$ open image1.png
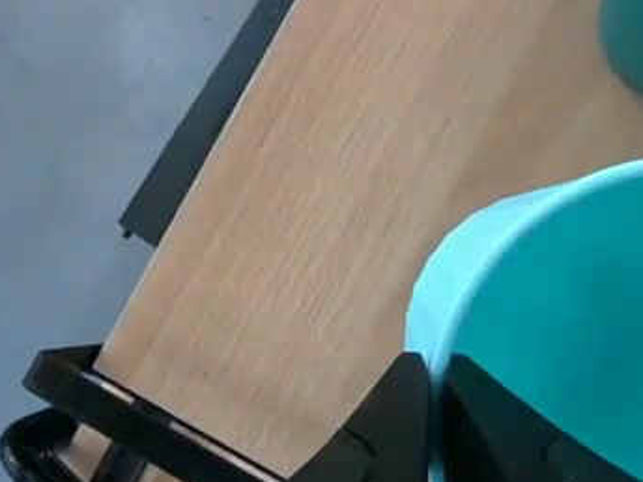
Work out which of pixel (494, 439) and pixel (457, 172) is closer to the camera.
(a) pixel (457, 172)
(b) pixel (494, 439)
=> b
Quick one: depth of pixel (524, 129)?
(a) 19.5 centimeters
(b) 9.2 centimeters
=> a
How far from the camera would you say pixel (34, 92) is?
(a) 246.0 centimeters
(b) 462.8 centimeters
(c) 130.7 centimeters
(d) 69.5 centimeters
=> c
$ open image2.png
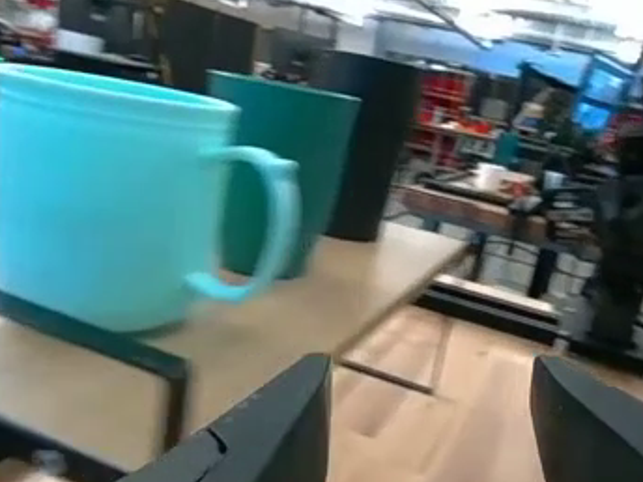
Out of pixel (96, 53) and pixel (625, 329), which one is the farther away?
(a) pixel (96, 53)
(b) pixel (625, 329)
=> a
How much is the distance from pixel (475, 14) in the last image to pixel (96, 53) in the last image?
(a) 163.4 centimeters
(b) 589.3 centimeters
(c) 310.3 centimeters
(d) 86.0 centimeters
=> c
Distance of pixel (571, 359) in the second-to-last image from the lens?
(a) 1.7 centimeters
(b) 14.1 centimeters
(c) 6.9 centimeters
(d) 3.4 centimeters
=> b
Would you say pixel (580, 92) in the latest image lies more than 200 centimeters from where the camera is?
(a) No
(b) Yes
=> b
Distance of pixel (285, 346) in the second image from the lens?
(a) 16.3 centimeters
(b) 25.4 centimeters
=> b
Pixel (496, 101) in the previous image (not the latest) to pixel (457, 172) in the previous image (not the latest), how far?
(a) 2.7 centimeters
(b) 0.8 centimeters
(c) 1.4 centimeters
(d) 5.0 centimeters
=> a
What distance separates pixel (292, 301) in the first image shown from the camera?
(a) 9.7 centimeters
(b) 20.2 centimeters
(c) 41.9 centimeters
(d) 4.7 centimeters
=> b
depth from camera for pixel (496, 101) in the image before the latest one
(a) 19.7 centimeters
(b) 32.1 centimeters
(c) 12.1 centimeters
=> a
